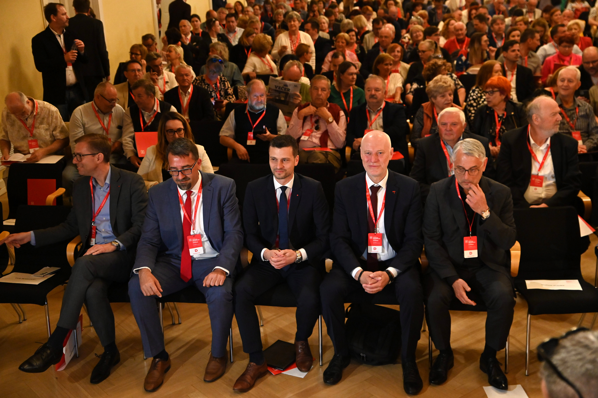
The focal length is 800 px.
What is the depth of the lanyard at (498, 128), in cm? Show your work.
Endpoints: (496, 111), (496, 146)
Real size ≈ 26.5 cm
Apparent size = 146 − 111 = 35 px
Depth = focal length × real size ÷ apparent size = 800 × 26.5 ÷ 35 = 605.7 cm
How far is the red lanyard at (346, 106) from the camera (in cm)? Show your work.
Endpoints: (341, 92), (349, 122)
Real size ≈ 29.9 cm
Apparent size = √((349 − 341)² + (122 − 92)²) = 31 px
Depth = focal length × real size ÷ apparent size = 800 × 29.9 ÷ 31 = 771.6 cm
